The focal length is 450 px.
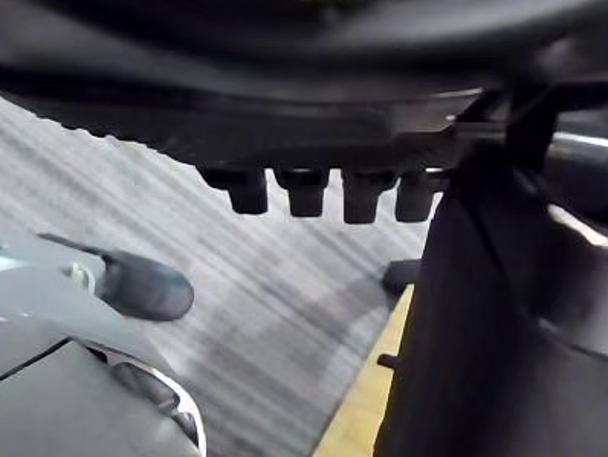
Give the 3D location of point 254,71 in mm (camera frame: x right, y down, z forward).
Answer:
(-5, -16, 49)

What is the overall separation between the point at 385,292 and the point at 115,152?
16.23 inches

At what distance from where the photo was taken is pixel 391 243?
69.1cm

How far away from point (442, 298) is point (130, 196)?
570mm

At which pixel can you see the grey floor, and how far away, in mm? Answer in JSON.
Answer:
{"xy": [11, 132], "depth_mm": 549}

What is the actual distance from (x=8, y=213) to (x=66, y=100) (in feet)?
1.862

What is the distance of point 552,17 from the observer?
4.2cm

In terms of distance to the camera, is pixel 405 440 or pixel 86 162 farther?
pixel 86 162

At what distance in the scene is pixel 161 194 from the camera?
0.590 m

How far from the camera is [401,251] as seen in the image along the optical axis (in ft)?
2.277

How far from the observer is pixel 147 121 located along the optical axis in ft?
0.208

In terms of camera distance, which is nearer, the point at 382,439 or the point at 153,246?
the point at 382,439

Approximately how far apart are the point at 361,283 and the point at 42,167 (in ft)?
1.415

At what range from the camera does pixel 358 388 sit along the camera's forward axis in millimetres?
512

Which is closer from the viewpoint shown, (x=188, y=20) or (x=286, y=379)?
(x=188, y=20)

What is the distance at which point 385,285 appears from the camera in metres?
0.667

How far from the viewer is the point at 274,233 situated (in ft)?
2.080

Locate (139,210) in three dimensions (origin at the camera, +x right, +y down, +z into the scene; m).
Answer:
(-0.202, -0.021, 0.582)
